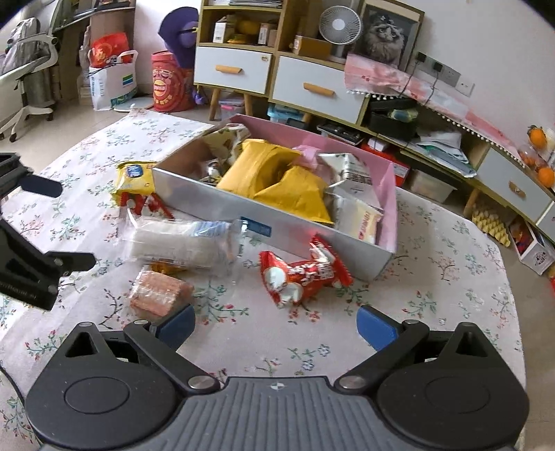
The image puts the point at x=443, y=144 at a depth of 33.2 inches.
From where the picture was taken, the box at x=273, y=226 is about 9.1 inches away.
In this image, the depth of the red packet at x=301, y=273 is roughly 8.0 inches.
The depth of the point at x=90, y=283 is 7.5 inches.
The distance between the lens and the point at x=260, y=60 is 33.2 inches.
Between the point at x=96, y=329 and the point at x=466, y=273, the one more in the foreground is the point at x=96, y=329.
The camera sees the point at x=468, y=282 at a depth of 10.8 inches.
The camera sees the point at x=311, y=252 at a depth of 9.0 inches.
